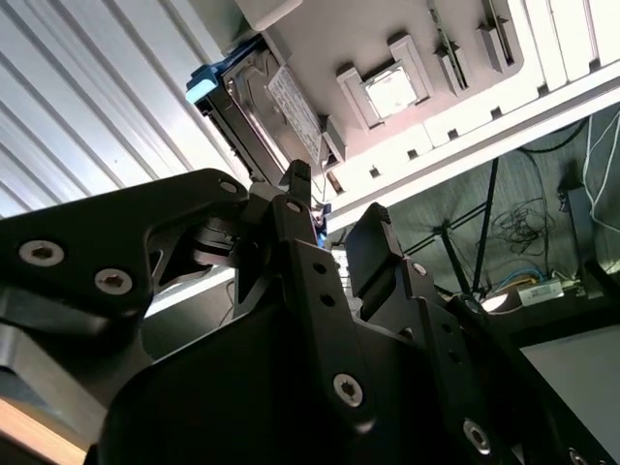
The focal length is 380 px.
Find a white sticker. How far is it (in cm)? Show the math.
Pixel: (283, 87)
Edge pixels: (275, 75), (320, 149)
Size in pixels = sqrt((320 - 275)**2 + (149 - 75)**2) = 87 px
Real size ~ 6.1 cm
Distance from the camera = focal length * real size / size in pixels = 380 * 6.1 / 87 = 26.6 cm
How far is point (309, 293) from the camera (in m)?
0.08
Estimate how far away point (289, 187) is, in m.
0.14
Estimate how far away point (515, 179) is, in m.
1.26
